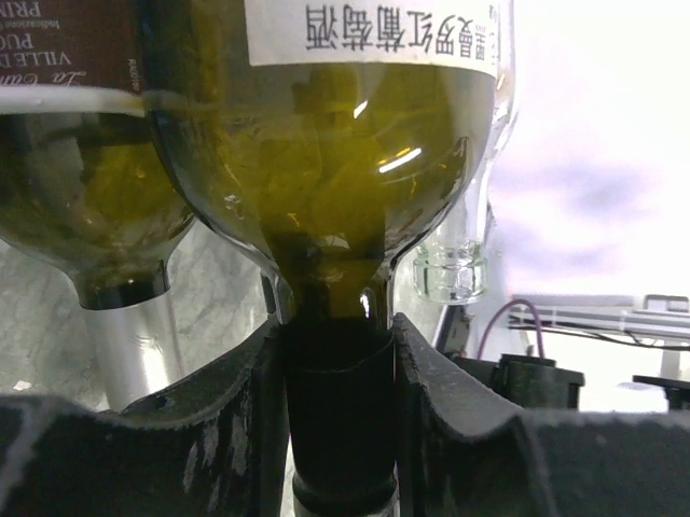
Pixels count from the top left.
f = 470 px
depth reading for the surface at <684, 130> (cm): 48.9
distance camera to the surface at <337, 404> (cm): 10.8
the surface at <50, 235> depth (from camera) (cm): 13.1
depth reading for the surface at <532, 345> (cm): 92.0
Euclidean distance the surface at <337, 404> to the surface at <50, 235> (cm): 9.2
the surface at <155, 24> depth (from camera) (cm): 8.7
